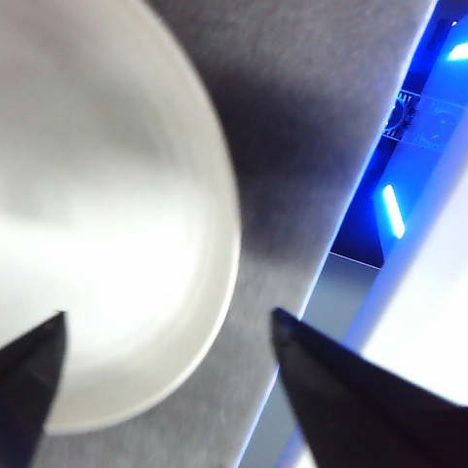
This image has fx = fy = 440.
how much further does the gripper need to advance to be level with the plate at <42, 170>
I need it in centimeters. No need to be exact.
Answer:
That'd be 5 cm.
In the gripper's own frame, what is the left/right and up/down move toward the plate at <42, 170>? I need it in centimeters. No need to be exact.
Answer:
Move the gripper 5 cm to the left and 4 cm up.
